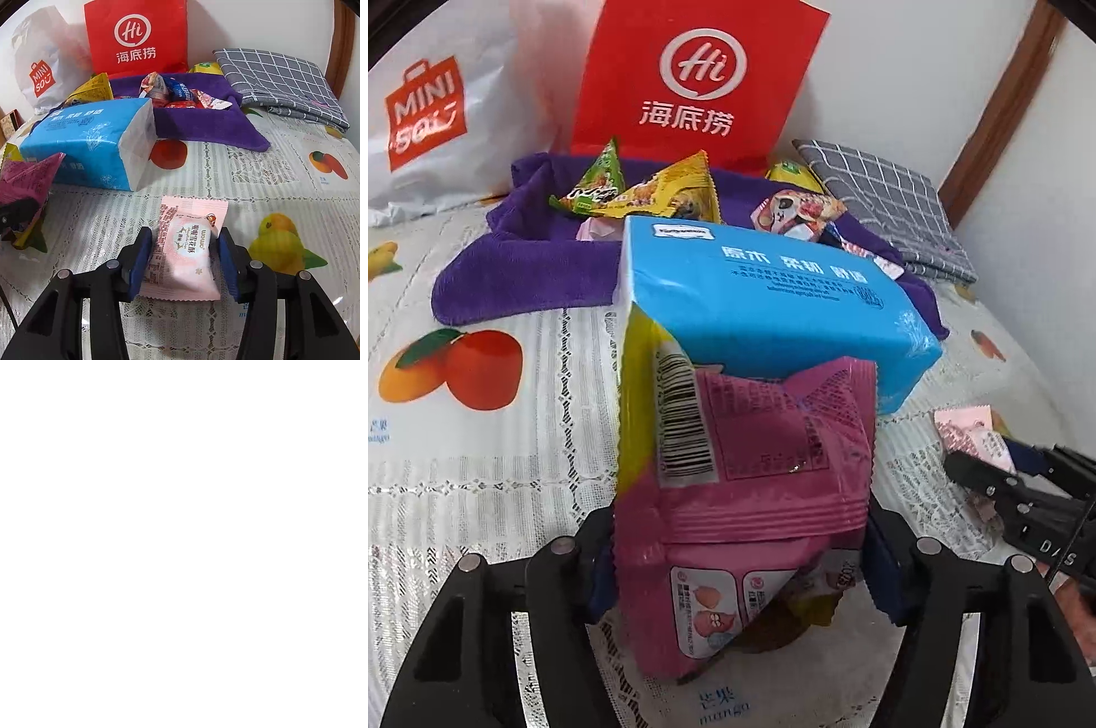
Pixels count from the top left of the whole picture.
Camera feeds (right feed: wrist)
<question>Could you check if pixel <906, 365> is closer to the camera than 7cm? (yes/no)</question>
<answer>no</answer>
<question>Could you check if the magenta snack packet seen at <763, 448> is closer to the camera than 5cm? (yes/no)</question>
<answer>no</answer>
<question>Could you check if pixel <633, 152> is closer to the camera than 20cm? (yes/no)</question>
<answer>no</answer>
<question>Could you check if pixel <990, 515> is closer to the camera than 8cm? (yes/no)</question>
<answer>no</answer>
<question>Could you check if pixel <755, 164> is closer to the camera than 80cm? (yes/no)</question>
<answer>yes</answer>
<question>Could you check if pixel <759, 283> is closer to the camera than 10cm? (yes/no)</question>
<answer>no</answer>
